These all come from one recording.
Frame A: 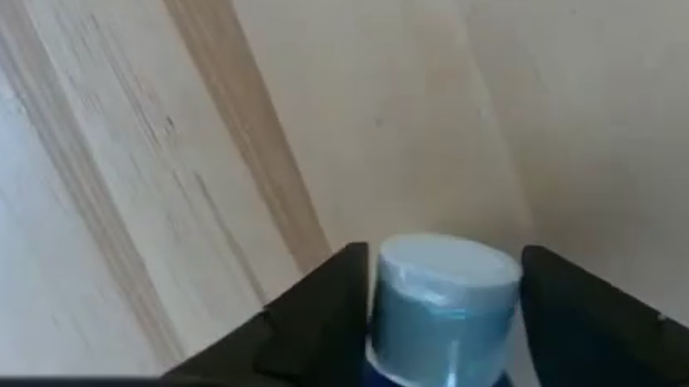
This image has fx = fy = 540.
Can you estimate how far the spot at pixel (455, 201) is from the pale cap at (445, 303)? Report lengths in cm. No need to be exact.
Around 3 centimetres.
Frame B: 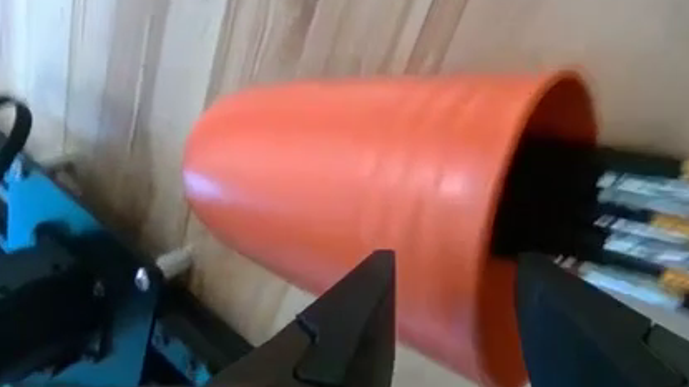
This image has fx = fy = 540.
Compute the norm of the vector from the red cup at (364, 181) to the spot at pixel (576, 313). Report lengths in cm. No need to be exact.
Around 6 centimetres.
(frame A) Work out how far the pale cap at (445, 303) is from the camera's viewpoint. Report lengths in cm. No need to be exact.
Around 9 centimetres.
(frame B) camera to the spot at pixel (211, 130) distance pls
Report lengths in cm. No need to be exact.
Around 18 centimetres.
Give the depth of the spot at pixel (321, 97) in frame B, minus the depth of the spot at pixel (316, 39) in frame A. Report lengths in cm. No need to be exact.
4 centimetres.
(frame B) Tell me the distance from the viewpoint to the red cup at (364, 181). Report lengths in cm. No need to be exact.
Around 13 centimetres.
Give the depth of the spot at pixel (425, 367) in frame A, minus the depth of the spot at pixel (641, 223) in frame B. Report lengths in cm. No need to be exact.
-6 centimetres.
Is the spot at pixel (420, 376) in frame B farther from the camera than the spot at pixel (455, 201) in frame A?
Yes.
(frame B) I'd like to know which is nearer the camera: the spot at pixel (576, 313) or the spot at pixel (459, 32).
The spot at pixel (576, 313).
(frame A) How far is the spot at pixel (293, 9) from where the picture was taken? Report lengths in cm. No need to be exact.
Around 11 centimetres.
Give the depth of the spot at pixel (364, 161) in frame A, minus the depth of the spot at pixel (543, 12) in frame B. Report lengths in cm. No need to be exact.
-5 centimetres.
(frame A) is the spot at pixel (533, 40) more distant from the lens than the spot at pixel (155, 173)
No.
